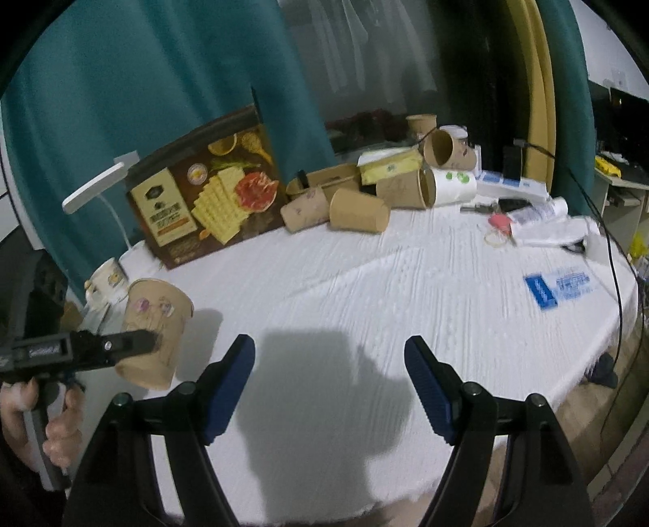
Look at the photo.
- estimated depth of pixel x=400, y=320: 25 centimetres
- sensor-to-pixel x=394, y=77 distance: 90 centimetres
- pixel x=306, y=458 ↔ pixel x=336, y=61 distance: 127 centimetres
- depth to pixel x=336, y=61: 81 centimetres
